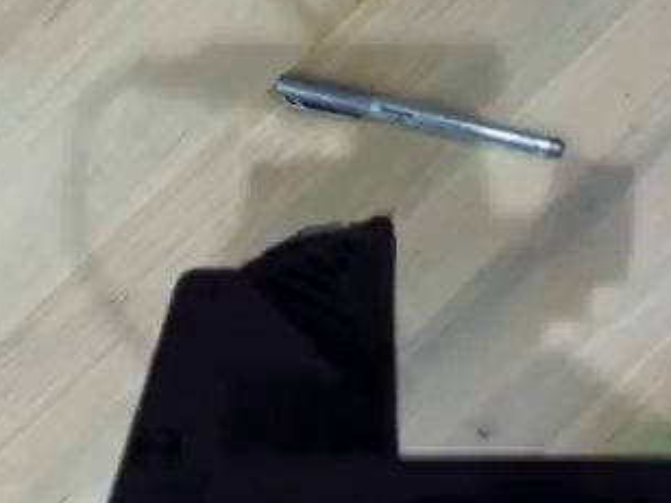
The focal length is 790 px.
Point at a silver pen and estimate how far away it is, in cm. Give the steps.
Position in the image: (321, 96)
Edges: (275, 87), (563, 145)
Apparent span = sqrt((563 - 275)^2 + (145 - 87)^2) = 294 px
Real span ≈ 14.2 cm
Depth = focal length * real span / apparent span = 790 * 14.2 / 294 = 38.2 cm
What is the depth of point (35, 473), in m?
0.385
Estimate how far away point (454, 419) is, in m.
0.402
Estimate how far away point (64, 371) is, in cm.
38.2
